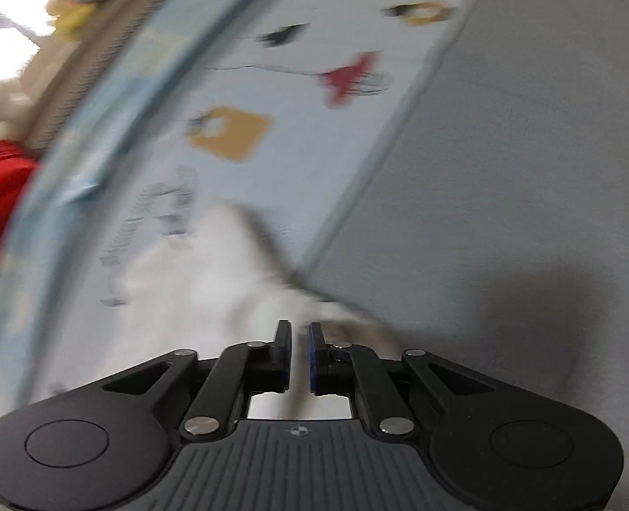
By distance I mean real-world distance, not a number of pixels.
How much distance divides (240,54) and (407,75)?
26.2 cm

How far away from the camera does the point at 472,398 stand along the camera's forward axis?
0.063 metres

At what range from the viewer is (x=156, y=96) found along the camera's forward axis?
1.529ft

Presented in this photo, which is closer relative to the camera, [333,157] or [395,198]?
[395,198]

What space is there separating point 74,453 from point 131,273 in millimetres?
333

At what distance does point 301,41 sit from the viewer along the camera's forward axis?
1.140ft

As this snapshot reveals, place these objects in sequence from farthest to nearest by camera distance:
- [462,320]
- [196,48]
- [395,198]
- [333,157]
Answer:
1. [196,48]
2. [333,157]
3. [395,198]
4. [462,320]

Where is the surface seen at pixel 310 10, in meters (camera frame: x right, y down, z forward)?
(-0.001, -0.339, 0.369)

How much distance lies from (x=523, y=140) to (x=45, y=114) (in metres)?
1.278

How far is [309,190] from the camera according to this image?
0.264 metres

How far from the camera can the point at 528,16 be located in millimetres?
220

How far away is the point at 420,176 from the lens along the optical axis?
8.85 inches

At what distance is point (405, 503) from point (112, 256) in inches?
16.95

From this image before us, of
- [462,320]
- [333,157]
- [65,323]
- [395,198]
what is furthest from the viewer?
[65,323]

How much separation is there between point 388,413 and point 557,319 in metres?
0.157

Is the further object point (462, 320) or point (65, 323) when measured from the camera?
point (65, 323)

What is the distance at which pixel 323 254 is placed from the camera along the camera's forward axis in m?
0.238

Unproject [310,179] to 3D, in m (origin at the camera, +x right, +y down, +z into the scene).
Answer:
(-0.003, -0.062, 0.267)

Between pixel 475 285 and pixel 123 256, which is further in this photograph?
pixel 123 256

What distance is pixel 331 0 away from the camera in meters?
0.360

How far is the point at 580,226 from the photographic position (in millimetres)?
162

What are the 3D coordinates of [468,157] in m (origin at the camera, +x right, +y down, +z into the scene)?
(0.111, -0.070, 0.212)

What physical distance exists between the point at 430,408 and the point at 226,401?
46 millimetres
